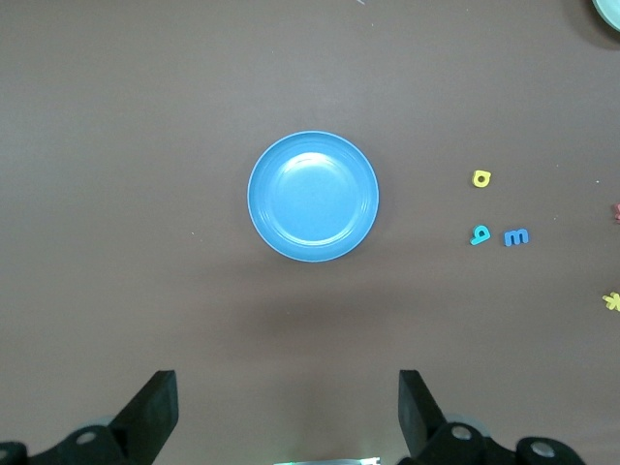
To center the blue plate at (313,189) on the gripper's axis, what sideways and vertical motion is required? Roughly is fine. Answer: Go 10 mm right and 98 mm up.
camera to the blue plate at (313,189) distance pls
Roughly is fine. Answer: I'd estimate 581 mm.
